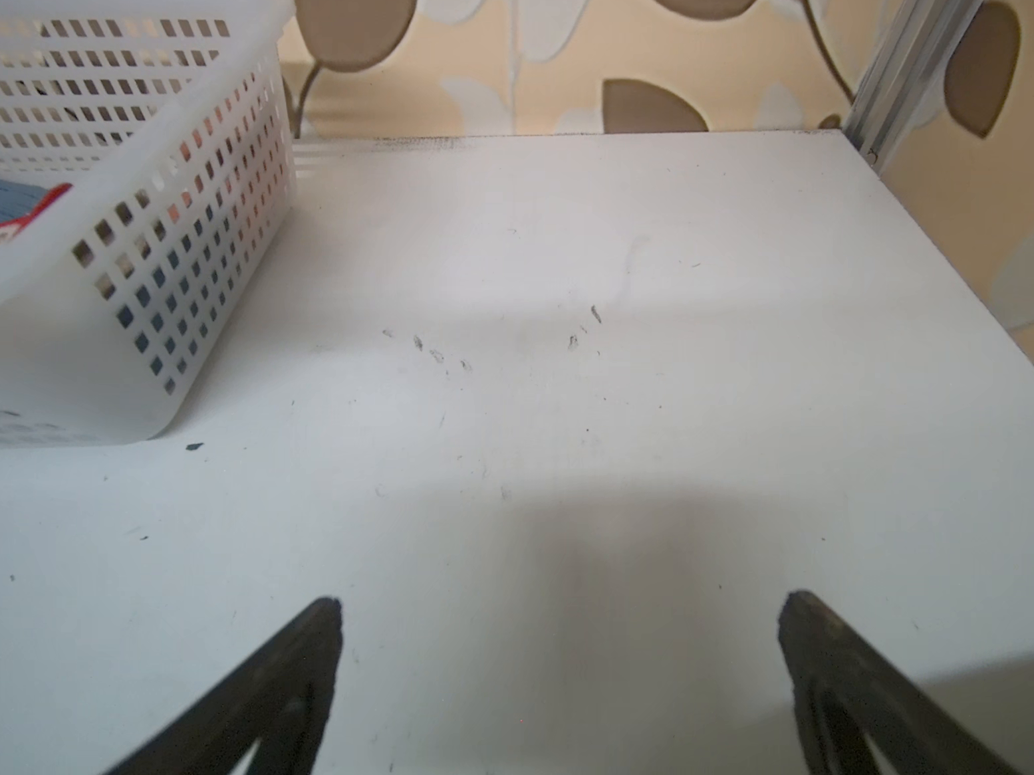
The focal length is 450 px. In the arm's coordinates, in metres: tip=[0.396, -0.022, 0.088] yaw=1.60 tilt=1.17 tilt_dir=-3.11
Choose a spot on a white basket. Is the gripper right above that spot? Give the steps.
White basket: pixel (113, 88)
Where the gripper would land: (549, 685)
Offset right in the picture ≈ -0.270 m
Offset up in the picture ≈ 0.279 m
Picture right, in the arm's axes = (cos(yaw), sin(yaw)) = (cos(1.60), sin(1.60)) = (-0.029, 1.000)
Picture up, in the arm's axes = (-sin(yaw), cos(yaw)) = (-1.000, -0.029)
Move = offset right × picture right + offset up × picture up = -0.270 × (-0.029, 1.000) + 0.279 × (-1.000, -0.029) = (-0.271, -0.278) m
Target = tip + move = (0.396, -0.022) + (-0.271, -0.278) = (0.125, -0.300) m
Distance to move = √((-0.271)² + (-0.278)²) = 0.388 m
Lined up (within 0.02 m)? 0.388 ≥ 0.02, so no
